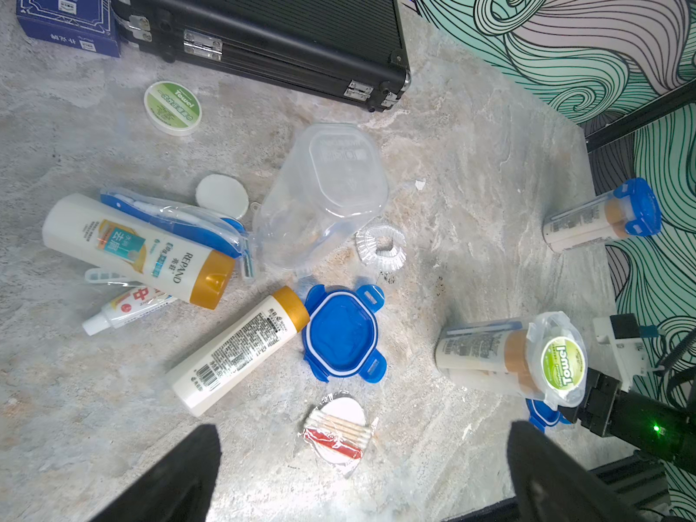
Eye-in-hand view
Query: Determine the left-right offset of the toothpaste tube @ (143, 299) from the fingertips.
Result: 0.171 meters to the left
Query: After going 0.29 meters forward, am I still short of the toothpaste tube @ (143, 299)? Reply YES or NO.
Result: NO
